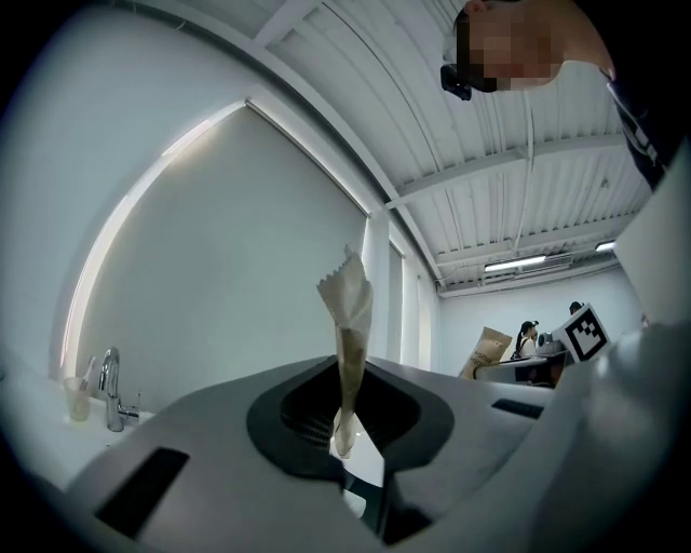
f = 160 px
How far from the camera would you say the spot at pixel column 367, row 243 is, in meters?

About 1.711 m.

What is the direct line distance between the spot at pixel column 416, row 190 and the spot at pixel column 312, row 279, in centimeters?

About 152.8 cm.

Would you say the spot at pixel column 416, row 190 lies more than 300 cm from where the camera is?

No.

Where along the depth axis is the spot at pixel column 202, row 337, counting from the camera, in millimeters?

About 542 mm.

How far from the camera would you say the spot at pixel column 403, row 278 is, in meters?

About 2.479 m.

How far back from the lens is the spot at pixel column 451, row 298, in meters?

About 3.781 m.

